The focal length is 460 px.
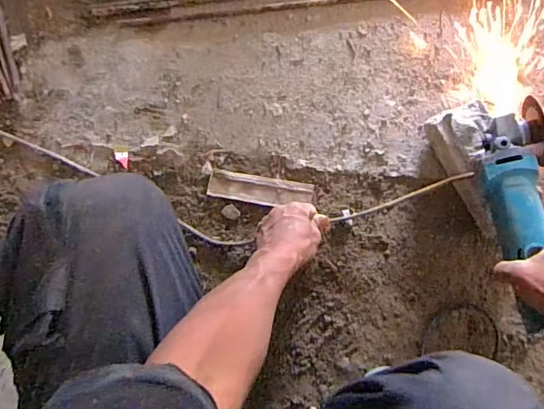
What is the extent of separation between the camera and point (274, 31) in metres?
0.733

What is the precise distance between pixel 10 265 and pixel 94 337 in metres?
0.102

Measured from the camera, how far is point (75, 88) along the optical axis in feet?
2.521

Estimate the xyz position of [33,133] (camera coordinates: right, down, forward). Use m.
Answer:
(-0.382, -0.114, 0.763)

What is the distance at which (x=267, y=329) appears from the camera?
0.448 meters

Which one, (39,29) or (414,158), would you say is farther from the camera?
(39,29)

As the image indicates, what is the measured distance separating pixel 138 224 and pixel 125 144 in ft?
1.144

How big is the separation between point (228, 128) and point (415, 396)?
51.5 centimetres

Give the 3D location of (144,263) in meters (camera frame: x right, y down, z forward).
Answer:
(-0.115, 0.053, 0.423)

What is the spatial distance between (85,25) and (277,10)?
0.323m

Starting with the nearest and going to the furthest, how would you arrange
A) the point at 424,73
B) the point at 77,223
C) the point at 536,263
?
the point at 77,223
the point at 536,263
the point at 424,73

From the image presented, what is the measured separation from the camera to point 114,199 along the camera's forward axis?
43.1cm

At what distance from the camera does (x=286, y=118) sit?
2.336 feet

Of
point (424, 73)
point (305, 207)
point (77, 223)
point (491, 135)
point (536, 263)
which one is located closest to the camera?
point (77, 223)

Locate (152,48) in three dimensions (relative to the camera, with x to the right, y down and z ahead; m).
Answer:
(-0.192, -0.254, 0.759)

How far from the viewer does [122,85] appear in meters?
0.757

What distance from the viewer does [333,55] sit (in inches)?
28.18

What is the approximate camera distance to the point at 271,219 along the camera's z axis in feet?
1.989

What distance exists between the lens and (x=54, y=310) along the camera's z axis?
401 millimetres

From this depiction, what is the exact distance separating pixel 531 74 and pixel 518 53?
0.038 meters

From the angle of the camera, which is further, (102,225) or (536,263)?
(536,263)

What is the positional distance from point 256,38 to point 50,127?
0.362 metres

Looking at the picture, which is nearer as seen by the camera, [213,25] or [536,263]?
[536,263]
